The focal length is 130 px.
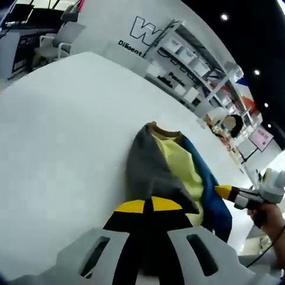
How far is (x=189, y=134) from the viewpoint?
58.4 centimetres

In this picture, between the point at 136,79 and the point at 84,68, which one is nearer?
the point at 84,68

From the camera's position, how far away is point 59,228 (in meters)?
0.09

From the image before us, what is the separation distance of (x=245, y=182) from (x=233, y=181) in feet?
1.79

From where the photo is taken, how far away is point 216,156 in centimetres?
65.5

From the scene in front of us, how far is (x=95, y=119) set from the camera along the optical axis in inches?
10.03

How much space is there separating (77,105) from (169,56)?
8.749ft

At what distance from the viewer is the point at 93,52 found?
1822 millimetres

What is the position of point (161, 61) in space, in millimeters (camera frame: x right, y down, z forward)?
(398, -1701, 2230)

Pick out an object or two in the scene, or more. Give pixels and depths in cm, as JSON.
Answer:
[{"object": "white table", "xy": [47, 136], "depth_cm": 15.6}, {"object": "garment", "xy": [175, 169], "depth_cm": 25.7}]

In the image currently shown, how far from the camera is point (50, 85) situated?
230 millimetres

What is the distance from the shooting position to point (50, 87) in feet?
0.74

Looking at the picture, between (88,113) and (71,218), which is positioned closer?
(71,218)

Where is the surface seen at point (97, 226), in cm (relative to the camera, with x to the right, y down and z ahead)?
(-5.5, 10.2, 12.0)

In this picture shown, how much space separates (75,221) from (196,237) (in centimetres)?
12.9

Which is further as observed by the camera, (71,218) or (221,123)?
(221,123)

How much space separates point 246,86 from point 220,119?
319.4 cm

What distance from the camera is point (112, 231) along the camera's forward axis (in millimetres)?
58
